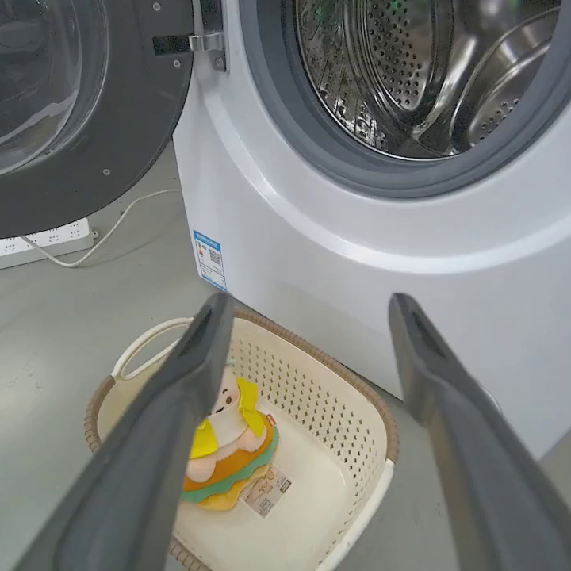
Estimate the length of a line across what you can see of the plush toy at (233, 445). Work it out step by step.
True size ≈ 13.8 cm
Opposite edges: (204, 506), (258, 393)
Size in pixels = √((258 - 204)² + (506 - 393)²) = 125 px
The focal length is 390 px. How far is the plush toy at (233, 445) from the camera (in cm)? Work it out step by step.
Depth = focal length × true size / size in pixels = 390 × 13.8 / 125 = 43.1 cm
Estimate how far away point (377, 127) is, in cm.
74.9
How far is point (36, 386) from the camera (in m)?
0.59
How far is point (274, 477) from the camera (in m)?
0.49
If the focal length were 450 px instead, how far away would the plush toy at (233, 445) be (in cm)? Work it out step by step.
Depth = focal length × true size / size in pixels = 450 × 13.8 / 125 = 49.7 cm
